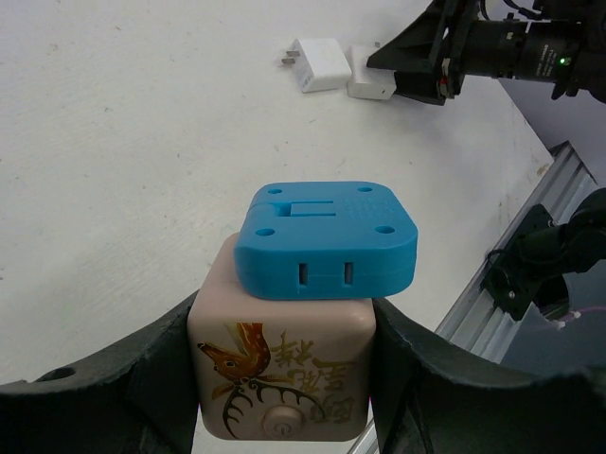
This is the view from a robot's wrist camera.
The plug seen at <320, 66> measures 64mm across.
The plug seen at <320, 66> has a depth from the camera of 409mm.
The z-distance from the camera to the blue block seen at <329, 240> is 104mm.
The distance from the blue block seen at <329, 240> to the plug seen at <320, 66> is 357mm.
